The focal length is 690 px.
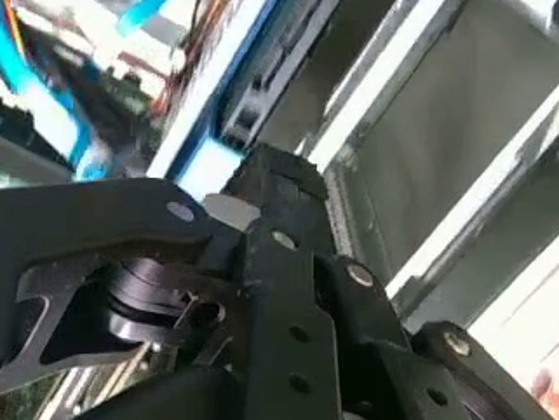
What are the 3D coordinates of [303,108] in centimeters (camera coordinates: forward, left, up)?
(19.9, -0.7, 2.9)

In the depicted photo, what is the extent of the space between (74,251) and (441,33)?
0.931 ft

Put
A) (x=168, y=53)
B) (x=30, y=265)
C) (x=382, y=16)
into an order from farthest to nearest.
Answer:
1. (x=168, y=53)
2. (x=382, y=16)
3. (x=30, y=265)

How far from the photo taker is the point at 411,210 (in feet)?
0.926

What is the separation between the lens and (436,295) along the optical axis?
0.682ft

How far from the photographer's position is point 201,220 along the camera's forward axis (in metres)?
0.114

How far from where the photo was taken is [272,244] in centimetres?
11.7

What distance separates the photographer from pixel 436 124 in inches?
11.65

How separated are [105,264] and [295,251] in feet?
0.115

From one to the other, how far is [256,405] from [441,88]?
254 mm

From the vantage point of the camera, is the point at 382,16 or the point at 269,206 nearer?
the point at 269,206

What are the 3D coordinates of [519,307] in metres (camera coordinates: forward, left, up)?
(0.437, -0.148, -0.061)

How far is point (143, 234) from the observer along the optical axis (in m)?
0.101

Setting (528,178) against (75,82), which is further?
(75,82)

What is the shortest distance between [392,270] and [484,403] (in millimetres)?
162

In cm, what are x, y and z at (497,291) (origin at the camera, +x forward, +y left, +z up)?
(20.7, -6.3, -2.4)

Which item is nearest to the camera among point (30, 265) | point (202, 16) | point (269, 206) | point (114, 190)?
point (30, 265)

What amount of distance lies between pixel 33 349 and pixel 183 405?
0.091 feet

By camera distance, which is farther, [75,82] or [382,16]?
[75,82]

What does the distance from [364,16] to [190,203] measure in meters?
0.094

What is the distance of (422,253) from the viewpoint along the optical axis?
0.209m

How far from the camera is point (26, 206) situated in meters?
0.091

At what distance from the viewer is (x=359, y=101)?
19.7cm
